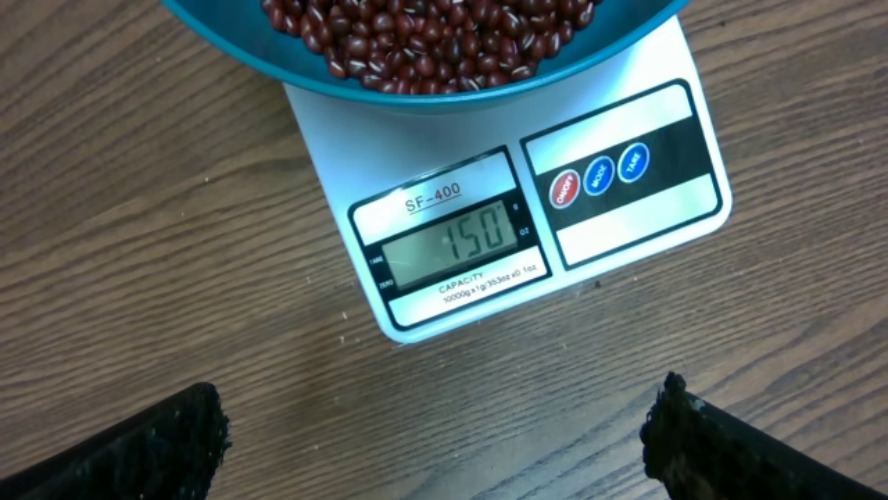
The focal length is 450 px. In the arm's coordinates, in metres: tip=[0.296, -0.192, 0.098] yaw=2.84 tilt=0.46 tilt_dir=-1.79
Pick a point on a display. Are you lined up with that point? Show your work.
Display: pixel (476, 235)
Spot straight below the gripper: (452, 333)
Gap right in the picture ~ 0.009 m
Gap up in the picture ~ 0.041 m
Picture right, in the arm's axes = (cos(yaw), sin(yaw)) = (cos(2.84), sin(2.84)) = (-0.955, 0.297)
Picture up, in the arm's axes = (-sin(yaw), cos(yaw)) = (-0.297, -0.955)
Move = gap right * picture right + gap up * picture up = 0.009 * (-0.955, 0.297) + 0.041 * (-0.297, -0.955) = (-0.021, -0.036) m
New position = tip + move = (0.296, -0.192) + (-0.021, -0.036) = (0.275, -0.228) m
Distance to move = sqrt((-0.021)**2 + (-0.036)**2) = 0.042 m
Lined up (within 0.02 m)? 0.042 >= 0.02, so no
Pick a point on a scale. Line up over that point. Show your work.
Scale: pixel (501, 200)
Spot straight below the gripper: (452, 333)
Gap right in the picture ~ 0.020 m
Gap up in the picture ~ 0.054 m
Picture right, in the arm's axes = (cos(yaw), sin(yaw)) = (cos(2.84), sin(2.84)) = (-0.955, 0.297)
Picture up, in the arm's axes = (-sin(yaw), cos(yaw)) = (-0.297, -0.955)
Move = gap right * picture right + gap up * picture up = 0.020 * (-0.955, 0.297) + 0.054 * (-0.297, -0.955) = (-0.035, -0.046) m
New position = tip + move = (0.296, -0.192) + (-0.035, -0.046) = (0.261, -0.238) m
Distance to move = sqrt((-0.035)**2 + (-0.046)**2) = 0.058 m
Lined up already (within 0.02 m)? 0.058 >= 0.02, so no
